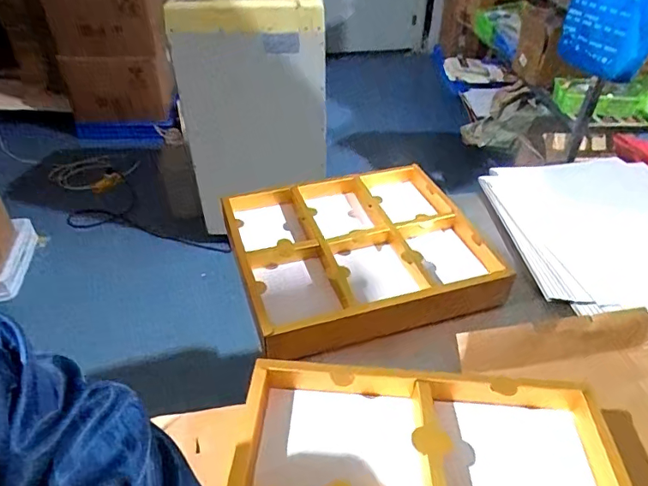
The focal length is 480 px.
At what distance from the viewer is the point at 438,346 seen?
890 mm

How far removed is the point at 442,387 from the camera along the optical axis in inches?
22.04

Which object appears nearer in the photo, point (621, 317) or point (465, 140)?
point (621, 317)

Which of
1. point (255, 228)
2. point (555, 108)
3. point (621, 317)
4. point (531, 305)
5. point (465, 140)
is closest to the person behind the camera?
point (621, 317)

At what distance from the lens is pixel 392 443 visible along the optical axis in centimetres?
52.8

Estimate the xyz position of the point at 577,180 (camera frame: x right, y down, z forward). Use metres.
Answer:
(0.586, -0.146, 1.113)

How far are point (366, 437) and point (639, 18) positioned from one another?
1589 millimetres

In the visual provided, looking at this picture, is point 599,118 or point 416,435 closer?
point 416,435

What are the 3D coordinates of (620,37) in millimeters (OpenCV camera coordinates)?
(972, -676, 1579)

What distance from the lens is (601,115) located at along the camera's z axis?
184.2cm

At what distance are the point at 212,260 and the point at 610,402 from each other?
1529mm

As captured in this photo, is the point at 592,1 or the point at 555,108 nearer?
the point at 592,1

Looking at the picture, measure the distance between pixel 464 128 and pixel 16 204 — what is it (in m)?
2.12

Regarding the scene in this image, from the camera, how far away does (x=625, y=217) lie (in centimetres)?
109.4

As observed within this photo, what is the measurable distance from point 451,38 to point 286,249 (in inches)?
89.85

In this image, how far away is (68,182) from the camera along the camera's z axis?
2.22 m

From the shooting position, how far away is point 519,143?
2221 mm

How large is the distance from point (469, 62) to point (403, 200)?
6.444ft

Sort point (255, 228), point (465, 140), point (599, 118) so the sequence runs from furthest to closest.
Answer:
point (465, 140) → point (599, 118) → point (255, 228)

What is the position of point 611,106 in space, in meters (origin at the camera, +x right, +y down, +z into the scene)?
(1.092, -0.519, 1.827)

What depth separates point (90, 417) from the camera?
31.2 cm

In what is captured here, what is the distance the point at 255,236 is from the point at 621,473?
72.4 cm

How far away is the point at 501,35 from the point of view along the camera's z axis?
240.8 centimetres
